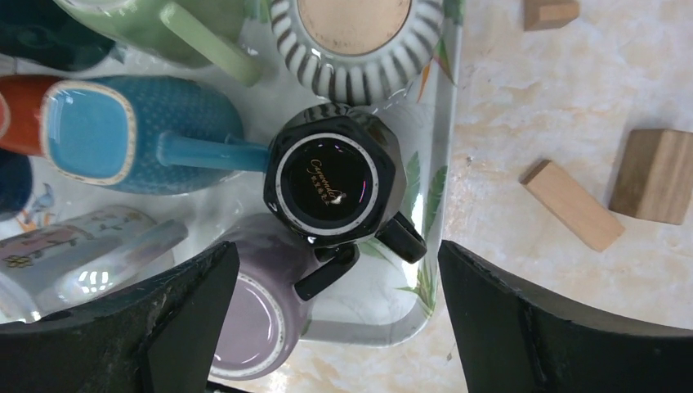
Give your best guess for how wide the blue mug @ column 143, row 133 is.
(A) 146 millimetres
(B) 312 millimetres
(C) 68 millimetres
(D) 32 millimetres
C

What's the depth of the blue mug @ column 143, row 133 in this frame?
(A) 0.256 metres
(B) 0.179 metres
B

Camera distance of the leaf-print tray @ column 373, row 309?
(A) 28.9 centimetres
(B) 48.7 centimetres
A

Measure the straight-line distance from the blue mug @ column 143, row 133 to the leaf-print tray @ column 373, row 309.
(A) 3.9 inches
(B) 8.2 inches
B

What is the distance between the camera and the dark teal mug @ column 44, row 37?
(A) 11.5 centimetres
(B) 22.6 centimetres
B

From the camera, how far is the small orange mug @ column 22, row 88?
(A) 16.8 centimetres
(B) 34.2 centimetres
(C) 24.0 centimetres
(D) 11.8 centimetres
C

